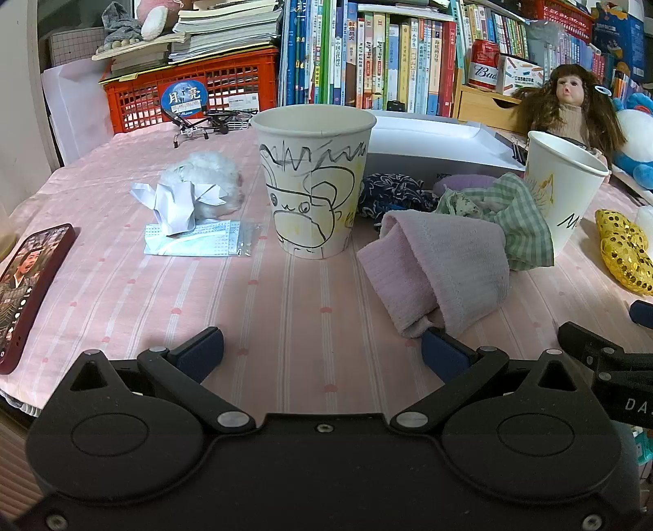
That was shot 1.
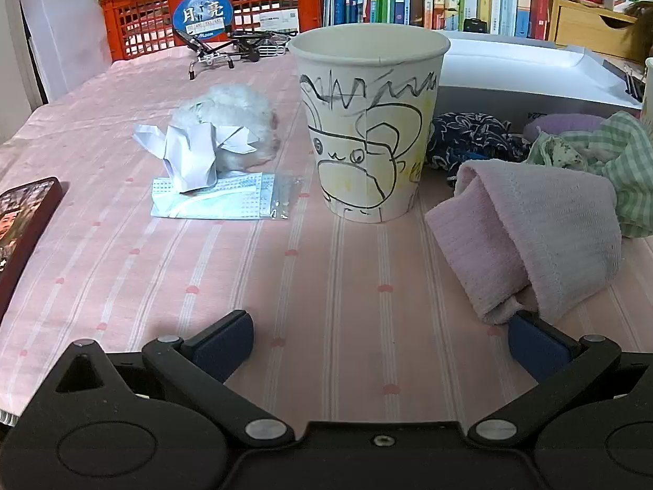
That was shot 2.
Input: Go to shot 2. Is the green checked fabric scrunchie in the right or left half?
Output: Right
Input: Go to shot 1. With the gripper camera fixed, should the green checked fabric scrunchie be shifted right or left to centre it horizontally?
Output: Left
